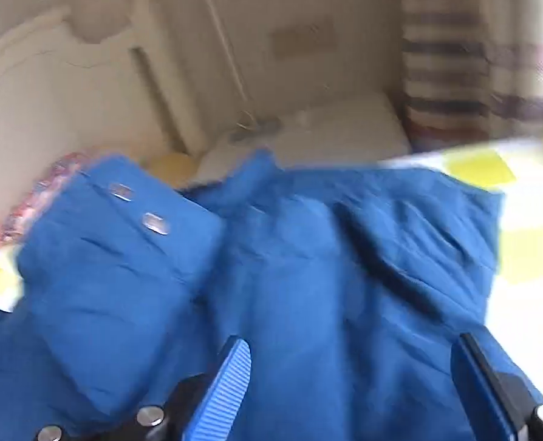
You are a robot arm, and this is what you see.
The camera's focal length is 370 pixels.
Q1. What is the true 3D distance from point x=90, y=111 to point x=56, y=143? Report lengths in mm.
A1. roughly 207 mm

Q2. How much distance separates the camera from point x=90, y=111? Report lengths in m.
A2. roughly 1.091 m

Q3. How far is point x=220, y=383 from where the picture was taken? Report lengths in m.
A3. roughly 0.093 m

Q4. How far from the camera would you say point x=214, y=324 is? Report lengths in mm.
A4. roughly 211 mm

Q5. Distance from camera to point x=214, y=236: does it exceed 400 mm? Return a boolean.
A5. false

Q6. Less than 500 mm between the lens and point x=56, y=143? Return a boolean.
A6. false

